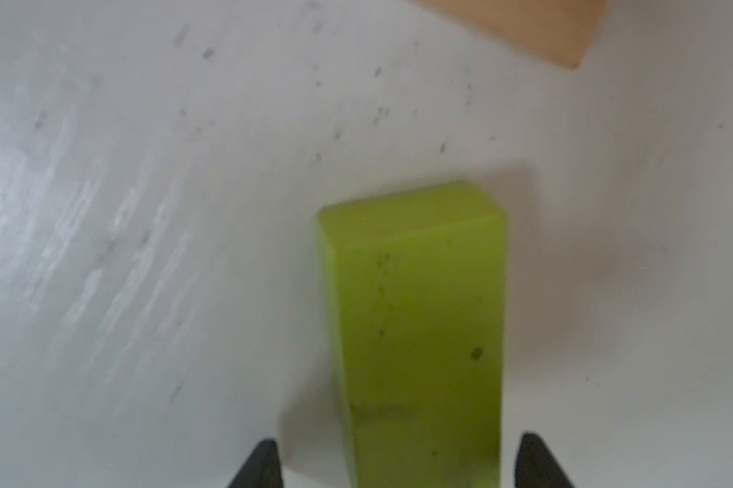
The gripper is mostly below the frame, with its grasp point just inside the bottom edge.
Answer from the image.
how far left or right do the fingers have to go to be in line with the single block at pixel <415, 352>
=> 0.5 cm right
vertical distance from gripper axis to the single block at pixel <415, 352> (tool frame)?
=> 2.8 cm up
